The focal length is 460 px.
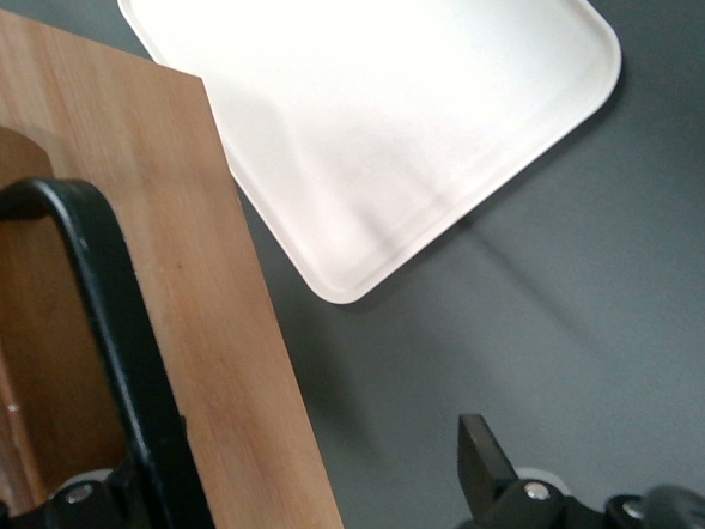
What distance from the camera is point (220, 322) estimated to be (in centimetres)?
18.1

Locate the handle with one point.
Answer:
[114, 324]

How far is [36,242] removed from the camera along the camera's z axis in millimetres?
129

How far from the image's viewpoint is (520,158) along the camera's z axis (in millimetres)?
302

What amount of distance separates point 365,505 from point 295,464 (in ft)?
0.82

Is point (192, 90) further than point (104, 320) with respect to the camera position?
Yes

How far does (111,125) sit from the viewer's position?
161 millimetres

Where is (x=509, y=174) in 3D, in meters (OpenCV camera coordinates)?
(0.104, -0.060, 0.307)

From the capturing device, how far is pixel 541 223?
30.5 centimetres

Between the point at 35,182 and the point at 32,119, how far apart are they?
44mm

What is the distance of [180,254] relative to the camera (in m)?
0.17

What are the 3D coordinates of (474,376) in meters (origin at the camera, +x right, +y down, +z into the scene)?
(0.090, 0.083, 0.342)

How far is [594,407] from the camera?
1.013 ft

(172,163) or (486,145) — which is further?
(486,145)

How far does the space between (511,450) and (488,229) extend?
0.539 feet

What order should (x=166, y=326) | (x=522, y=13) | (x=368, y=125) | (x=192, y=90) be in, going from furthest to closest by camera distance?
(x=368, y=125), (x=522, y=13), (x=192, y=90), (x=166, y=326)

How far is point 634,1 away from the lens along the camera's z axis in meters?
0.26

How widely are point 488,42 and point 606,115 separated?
0.09 metres
